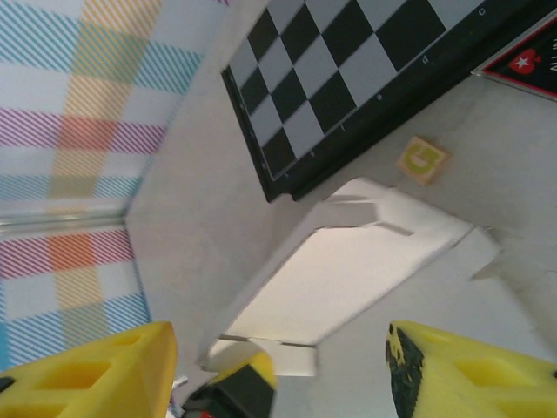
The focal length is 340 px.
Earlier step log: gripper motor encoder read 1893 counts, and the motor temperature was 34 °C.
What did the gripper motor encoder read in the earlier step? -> The gripper motor encoder read 1893 counts.
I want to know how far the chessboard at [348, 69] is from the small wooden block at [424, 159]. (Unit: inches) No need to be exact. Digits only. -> 4
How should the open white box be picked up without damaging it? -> Grip it gently by one of its side walls so the thin material doesn't get crushed.
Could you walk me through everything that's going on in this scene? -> Two yellow gripper fingers reach into view above a pale surface holding an open white box, a small wooden block with a yellow marking and a black-framed checkered board. A black and red item with a spade logo sits at the right edge, and a yellow and black object is partly visible near the bottom. Colorful plaid fabric or covering fills the left side.
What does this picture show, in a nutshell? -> It shows a yellow gripper's view of a pale surface with a checkered game board, an open white box and a little wooden block, next to a colorful plaid pattern.
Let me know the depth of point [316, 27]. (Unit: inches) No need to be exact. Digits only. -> 12
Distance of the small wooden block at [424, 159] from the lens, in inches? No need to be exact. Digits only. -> 10
